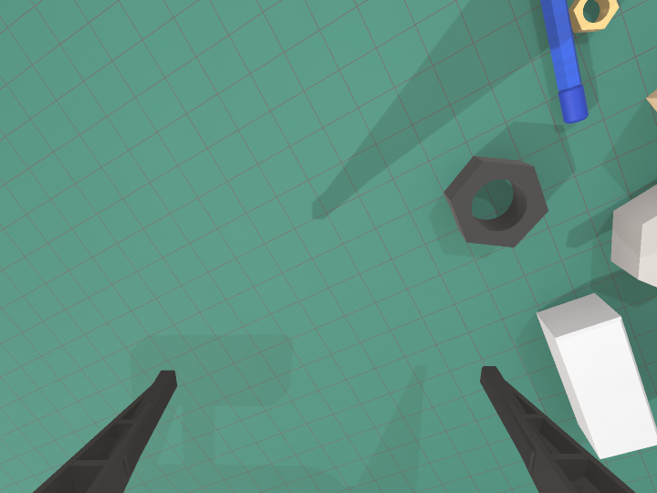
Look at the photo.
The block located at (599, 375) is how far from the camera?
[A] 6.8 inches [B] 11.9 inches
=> A
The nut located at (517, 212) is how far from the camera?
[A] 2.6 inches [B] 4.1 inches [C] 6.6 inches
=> C
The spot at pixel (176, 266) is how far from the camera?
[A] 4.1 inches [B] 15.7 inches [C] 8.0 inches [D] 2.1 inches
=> C
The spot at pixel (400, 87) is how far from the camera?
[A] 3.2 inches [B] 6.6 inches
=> B
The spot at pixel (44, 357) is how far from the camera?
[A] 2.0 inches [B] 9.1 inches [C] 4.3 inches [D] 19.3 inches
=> B
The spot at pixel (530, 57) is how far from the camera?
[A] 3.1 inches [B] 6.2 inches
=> B
